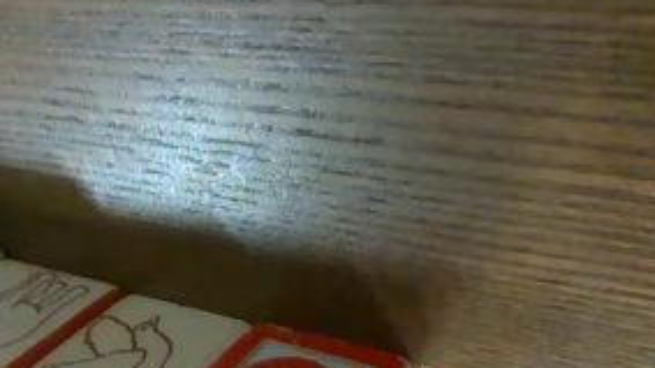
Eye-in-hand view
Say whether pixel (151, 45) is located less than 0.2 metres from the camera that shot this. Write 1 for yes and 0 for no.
1
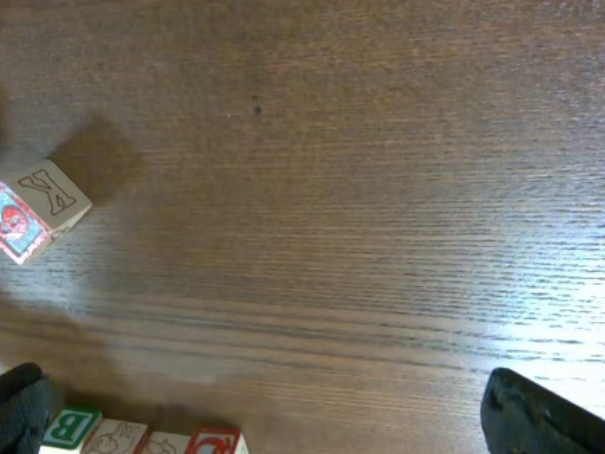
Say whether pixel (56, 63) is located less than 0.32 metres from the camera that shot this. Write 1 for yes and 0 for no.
1
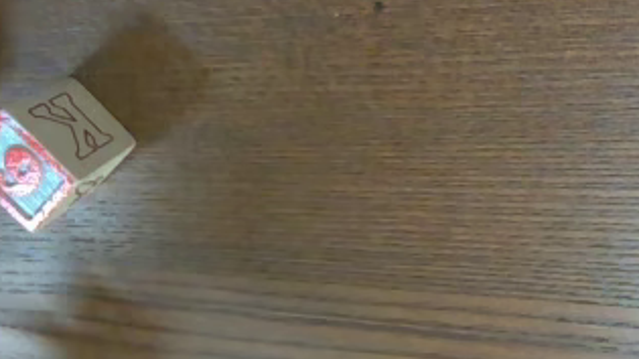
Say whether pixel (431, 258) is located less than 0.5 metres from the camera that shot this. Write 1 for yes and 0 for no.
1
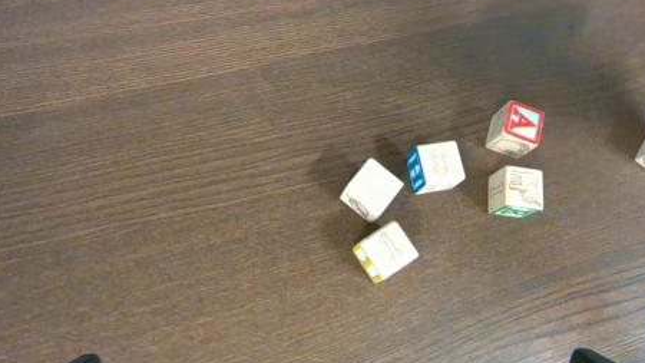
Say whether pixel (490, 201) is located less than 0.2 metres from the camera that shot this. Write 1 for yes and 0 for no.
0
